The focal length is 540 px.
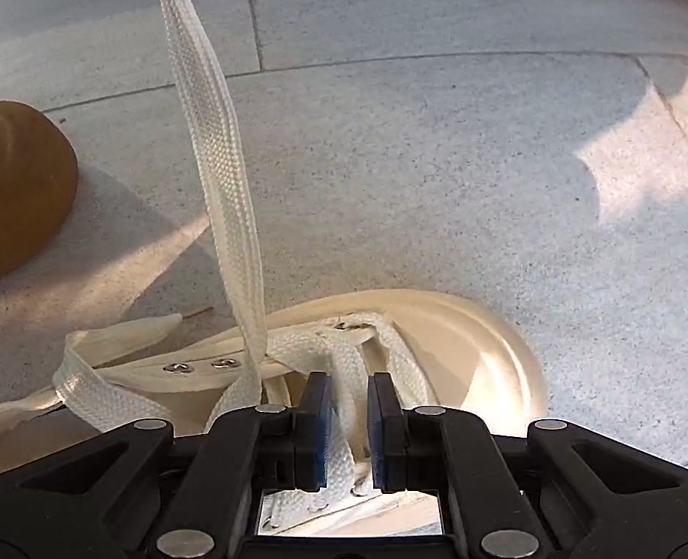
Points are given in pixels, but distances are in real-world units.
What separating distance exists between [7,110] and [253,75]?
0.160m

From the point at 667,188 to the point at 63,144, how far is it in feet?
1.266

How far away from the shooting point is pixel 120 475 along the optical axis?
0.075 meters

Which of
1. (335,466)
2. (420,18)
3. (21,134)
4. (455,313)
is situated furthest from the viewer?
(420,18)

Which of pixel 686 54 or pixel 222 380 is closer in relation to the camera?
pixel 222 380

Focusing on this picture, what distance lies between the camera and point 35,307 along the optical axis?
0.877ft

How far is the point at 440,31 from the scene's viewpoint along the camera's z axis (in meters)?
0.374

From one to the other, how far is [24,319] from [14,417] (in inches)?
4.45

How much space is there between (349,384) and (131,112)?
9.82 inches

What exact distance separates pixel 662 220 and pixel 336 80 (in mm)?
235

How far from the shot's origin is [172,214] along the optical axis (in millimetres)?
297

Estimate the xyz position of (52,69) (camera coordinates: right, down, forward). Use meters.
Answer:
(-0.213, -0.150, 0.339)

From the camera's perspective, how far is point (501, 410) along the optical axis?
0.199 meters

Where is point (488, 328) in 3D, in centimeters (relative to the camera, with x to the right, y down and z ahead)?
(5.8, 2.0, 21.7)

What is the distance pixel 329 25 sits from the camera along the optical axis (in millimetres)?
368

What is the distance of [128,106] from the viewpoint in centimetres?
32.7

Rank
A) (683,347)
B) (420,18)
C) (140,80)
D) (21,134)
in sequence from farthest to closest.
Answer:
(420,18) → (140,80) → (683,347) → (21,134)

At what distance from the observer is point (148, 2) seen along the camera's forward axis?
371 millimetres

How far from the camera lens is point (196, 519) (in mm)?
64

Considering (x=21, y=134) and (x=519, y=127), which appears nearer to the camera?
(x=21, y=134)

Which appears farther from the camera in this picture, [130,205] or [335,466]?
[130,205]

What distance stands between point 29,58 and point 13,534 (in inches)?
15.84

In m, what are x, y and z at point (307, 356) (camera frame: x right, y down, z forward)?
(-0.012, 0.025, 0.176)
